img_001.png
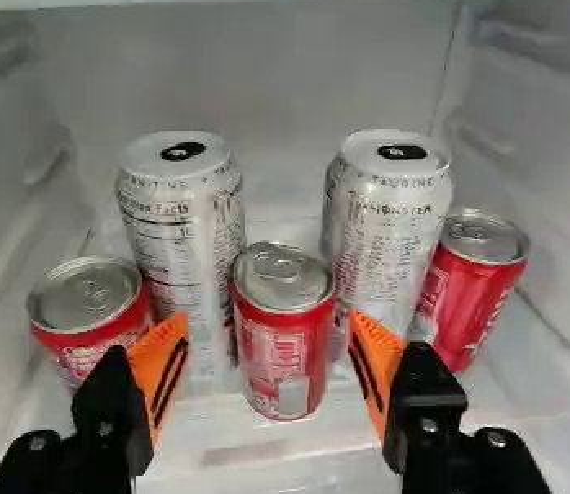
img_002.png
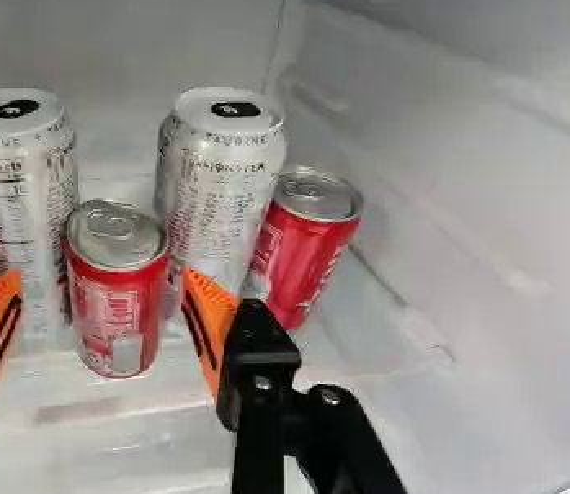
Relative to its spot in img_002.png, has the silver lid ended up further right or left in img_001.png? right
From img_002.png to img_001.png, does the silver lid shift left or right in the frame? right
